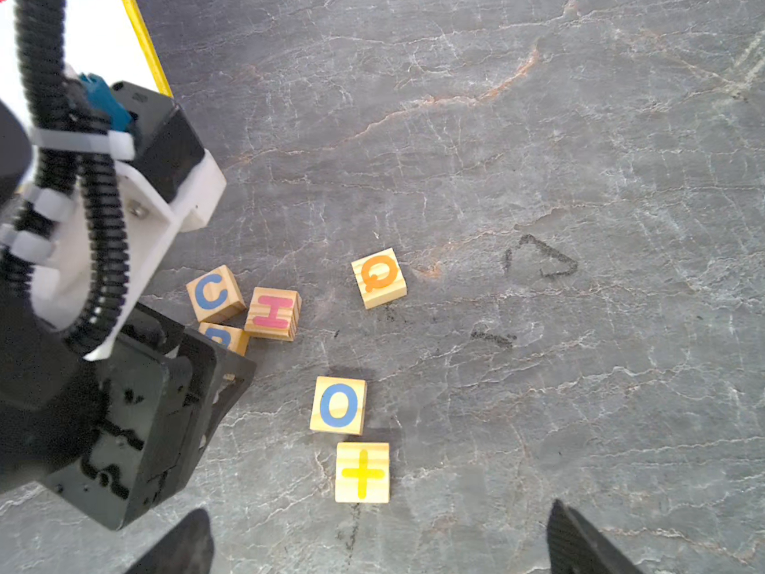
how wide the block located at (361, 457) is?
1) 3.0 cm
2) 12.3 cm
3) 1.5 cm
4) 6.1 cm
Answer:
1
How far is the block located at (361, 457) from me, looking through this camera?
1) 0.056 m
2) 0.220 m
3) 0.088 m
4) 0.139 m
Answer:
2
